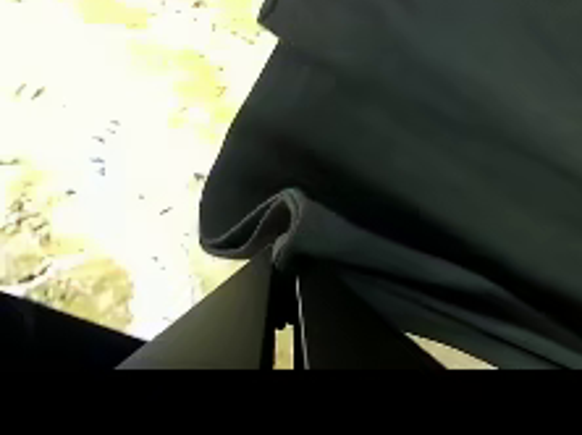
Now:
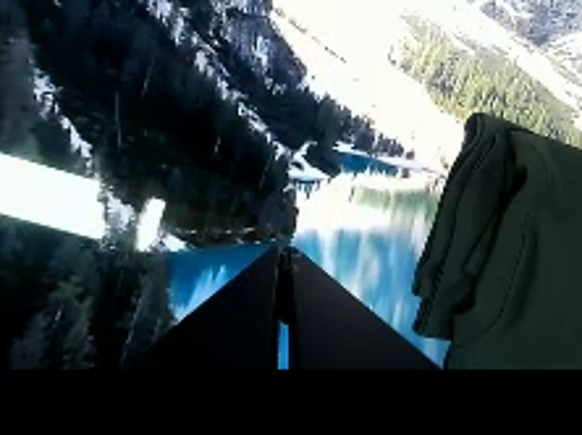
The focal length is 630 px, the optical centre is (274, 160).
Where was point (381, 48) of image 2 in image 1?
out of view
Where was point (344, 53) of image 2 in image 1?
out of view
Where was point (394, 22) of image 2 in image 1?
out of view
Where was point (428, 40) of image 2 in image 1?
out of view
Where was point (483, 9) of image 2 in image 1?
out of view
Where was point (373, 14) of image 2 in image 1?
out of view
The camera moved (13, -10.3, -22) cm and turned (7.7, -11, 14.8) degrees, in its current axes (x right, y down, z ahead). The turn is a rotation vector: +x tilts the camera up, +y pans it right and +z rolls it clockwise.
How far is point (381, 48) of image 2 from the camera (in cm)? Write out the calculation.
Same point in image 1: out of view, so can't triangulate
Estimated depth ~ 45.6 cm
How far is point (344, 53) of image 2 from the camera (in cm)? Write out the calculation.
Same point in image 1: out of view, so can't triangulate
Estimated depth ~ 44.5 cm
